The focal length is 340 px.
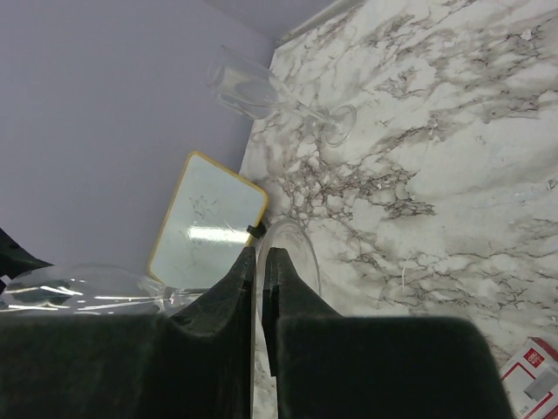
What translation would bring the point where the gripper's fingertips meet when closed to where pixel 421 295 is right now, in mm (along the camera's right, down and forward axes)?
(150, 67, 197)

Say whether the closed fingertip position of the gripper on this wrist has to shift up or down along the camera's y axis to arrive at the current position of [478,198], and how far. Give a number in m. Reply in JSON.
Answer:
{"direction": "up", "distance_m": 0.030}

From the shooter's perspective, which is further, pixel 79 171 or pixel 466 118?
pixel 79 171

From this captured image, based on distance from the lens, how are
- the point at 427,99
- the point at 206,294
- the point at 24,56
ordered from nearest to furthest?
the point at 206,294
the point at 427,99
the point at 24,56

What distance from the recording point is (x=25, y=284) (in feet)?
1.003

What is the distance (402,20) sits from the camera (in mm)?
468

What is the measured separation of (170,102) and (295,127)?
12.46 inches

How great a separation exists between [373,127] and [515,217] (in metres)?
0.227

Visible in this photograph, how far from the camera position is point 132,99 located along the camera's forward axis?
73.7 centimetres

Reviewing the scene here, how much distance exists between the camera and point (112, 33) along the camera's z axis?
70.2 cm

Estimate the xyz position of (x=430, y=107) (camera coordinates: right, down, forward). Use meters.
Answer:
(0.173, -0.119, 0.393)

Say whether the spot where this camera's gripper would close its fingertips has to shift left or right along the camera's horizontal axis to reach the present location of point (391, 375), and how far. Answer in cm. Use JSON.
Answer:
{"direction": "right", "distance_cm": 1.7}

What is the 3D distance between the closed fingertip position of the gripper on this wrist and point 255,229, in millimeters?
476

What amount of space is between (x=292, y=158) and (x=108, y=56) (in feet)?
1.466

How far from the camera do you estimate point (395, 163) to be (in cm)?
41.8

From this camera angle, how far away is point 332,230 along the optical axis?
1.596 ft

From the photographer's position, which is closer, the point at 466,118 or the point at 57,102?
the point at 466,118

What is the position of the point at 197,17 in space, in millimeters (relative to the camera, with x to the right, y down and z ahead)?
(-190, -442, 775)

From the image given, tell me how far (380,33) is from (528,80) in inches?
10.00

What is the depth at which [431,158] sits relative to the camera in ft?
1.232

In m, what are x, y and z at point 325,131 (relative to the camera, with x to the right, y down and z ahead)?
(0.073, -0.130, 0.560)

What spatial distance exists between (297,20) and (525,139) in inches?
23.64

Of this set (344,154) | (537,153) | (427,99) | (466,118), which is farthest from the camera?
(344,154)

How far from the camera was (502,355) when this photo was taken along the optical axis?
0.895 feet

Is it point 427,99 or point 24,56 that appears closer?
point 427,99

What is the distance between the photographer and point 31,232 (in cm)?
68.6

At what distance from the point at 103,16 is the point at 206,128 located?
0.300 metres
